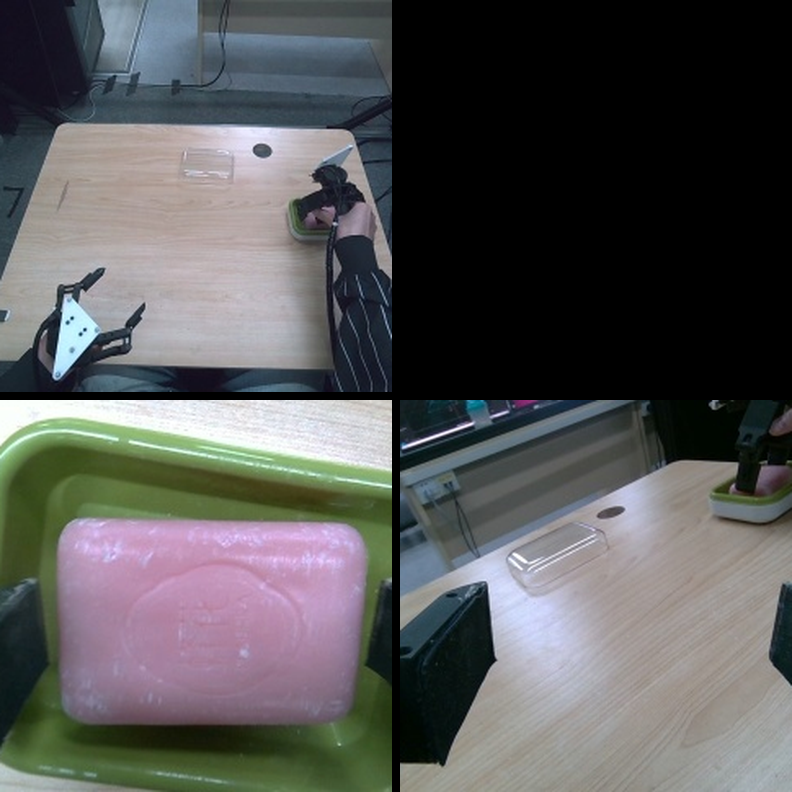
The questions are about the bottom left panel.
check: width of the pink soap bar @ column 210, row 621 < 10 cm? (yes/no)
yes
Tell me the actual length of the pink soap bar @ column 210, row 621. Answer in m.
0.060 m
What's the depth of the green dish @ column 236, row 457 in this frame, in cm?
8.7 cm
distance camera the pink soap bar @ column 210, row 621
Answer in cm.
7.3 cm
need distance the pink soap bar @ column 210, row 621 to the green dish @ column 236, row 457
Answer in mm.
40 mm
